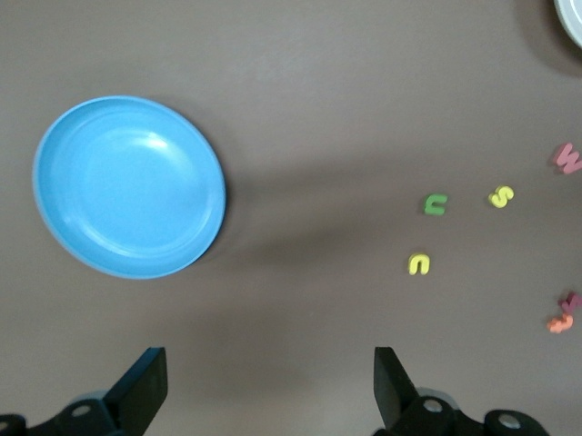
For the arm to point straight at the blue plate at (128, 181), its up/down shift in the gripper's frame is 0.087 m up.
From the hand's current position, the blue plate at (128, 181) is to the left.
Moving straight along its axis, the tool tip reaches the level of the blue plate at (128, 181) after 0.229 m.
